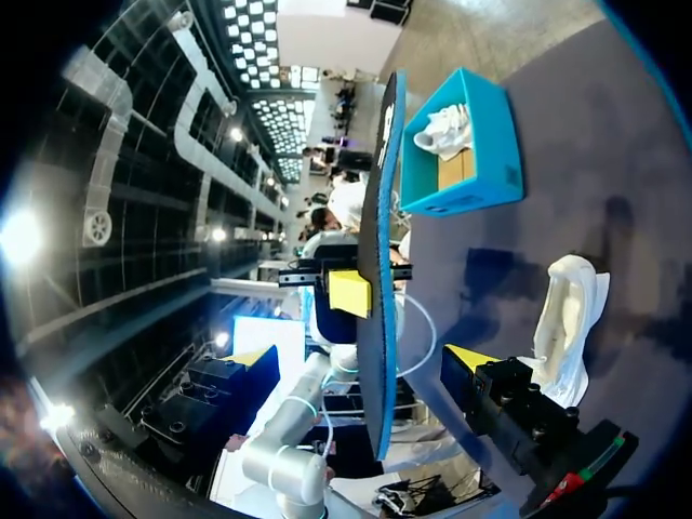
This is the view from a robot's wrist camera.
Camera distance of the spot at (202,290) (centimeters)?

roughly 535.2 centimeters

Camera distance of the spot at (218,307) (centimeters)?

roughly 604.9 centimeters

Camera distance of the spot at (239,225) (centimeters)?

roughly 680.6 centimeters

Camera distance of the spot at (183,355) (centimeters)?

roughly 436.2 centimeters

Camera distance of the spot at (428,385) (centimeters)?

roughly 68.4 centimeters

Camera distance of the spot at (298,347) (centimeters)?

roughly 180.3 centimeters

